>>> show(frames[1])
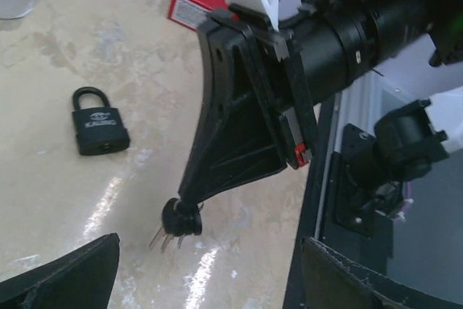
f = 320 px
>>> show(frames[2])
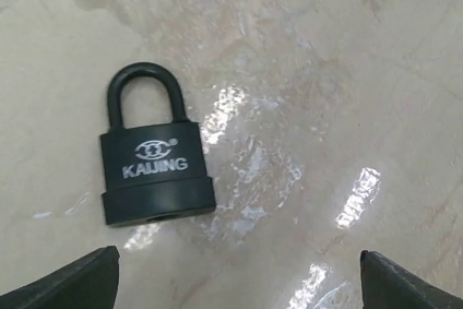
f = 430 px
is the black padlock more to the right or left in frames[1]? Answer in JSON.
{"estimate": "left"}

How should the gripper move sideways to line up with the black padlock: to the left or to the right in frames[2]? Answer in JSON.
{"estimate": "left"}

